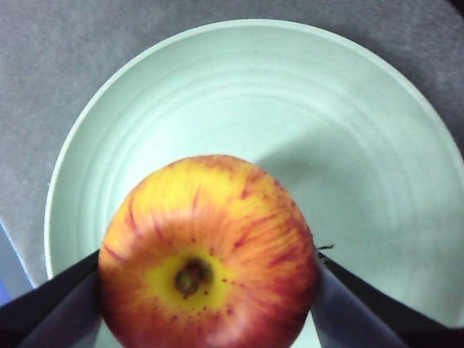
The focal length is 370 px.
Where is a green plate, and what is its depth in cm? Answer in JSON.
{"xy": [287, 97], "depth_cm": 18.6}
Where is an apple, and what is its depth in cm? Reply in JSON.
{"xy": [207, 268], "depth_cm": 10.4}
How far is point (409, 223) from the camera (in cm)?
16.7
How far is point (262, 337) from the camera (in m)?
0.098
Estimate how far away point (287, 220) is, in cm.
10.2
